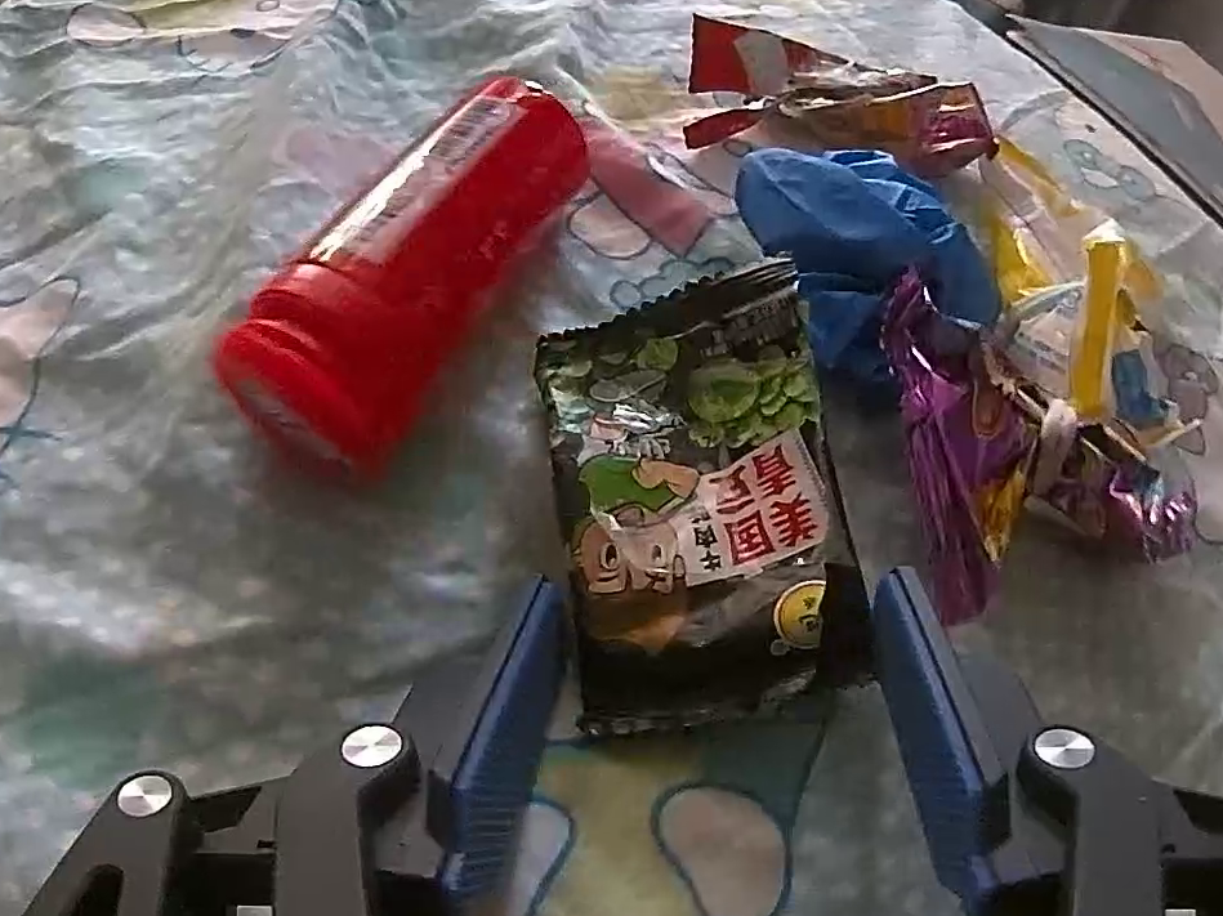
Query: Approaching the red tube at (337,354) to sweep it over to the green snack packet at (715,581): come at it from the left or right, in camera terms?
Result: left
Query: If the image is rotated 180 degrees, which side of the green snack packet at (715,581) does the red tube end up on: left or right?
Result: right
